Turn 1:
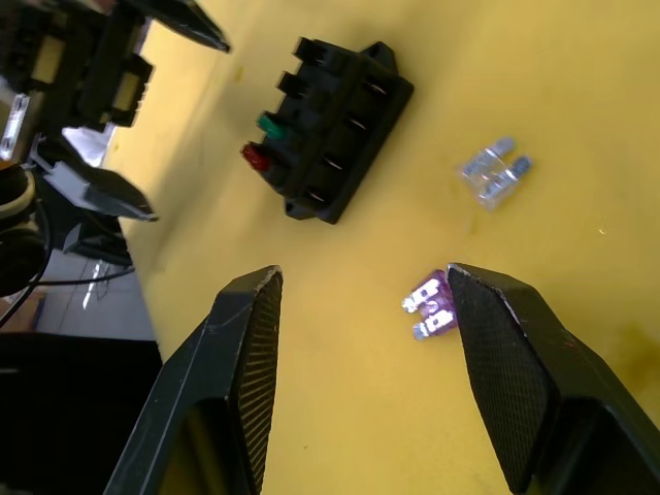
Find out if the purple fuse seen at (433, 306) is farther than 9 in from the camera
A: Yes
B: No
B: No
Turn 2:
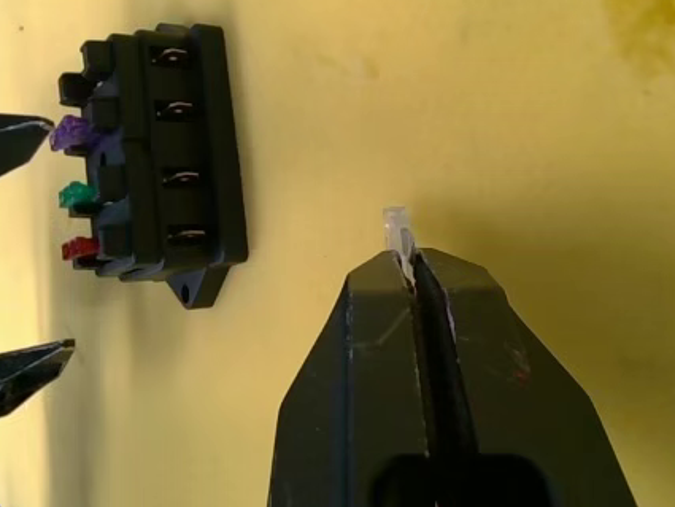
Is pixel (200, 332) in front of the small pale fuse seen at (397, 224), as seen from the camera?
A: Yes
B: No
B: No
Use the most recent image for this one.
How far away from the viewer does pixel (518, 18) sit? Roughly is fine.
4 in
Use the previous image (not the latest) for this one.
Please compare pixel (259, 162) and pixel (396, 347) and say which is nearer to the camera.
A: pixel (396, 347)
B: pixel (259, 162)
A: pixel (396, 347)
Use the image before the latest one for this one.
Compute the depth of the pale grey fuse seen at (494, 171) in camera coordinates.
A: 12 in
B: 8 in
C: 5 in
C: 5 in
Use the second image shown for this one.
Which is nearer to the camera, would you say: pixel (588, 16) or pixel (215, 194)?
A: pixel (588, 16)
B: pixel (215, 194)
A: pixel (588, 16)
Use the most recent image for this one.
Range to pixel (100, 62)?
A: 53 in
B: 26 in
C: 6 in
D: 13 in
C: 6 in
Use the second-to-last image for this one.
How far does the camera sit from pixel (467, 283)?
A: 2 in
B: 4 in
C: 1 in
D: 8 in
B: 4 in
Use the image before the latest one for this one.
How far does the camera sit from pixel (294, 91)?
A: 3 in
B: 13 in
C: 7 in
C: 7 in
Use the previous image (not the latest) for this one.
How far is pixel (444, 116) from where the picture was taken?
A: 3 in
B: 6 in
B: 6 in
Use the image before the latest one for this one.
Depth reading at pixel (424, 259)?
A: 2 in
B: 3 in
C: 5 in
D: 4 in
C: 5 in
